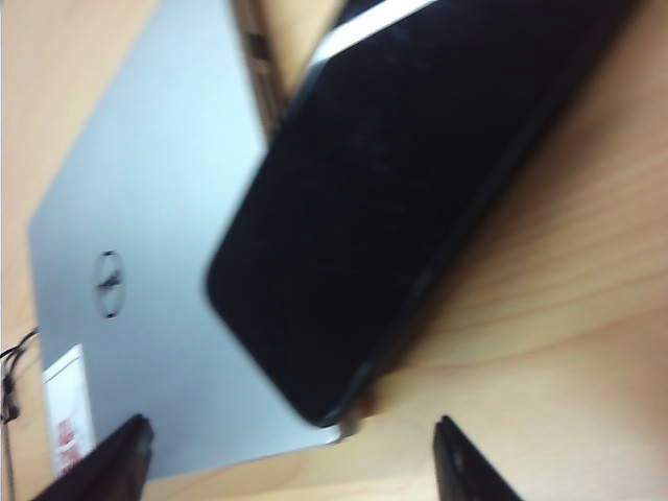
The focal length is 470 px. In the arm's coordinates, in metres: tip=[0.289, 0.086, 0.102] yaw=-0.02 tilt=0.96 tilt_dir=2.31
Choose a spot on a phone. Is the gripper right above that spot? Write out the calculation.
Phone: pixel (397, 177)
Spot straight below the gripper: (469, 389)
Error right in the picture: about -0.011 m
Error up in the picture: about 0.063 m
Picture right, in the arm's axes = (cos(yaw), sin(yaw)) = (cos(-0.02), sin(-0.02)) = (1.000, -0.020)
Picture up, in the arm's axes = (-sin(yaw), cos(yaw)) = (0.020, 1.000)
Move = error right * picture right + error up * picture up = -0.011 * (1.000, -0.020) + 0.063 * (0.020, 1.000) = (-0.010, 0.063) m
Target = tip + move = (0.289, 0.086) + (-0.010, 0.063) = (0.279, 0.149) m
Distance to move = sqrt((-0.010)^2 + 0.063^2) = 0.064 m
Lined up (within 0.02 m)? 0.064 >= 0.02, so no
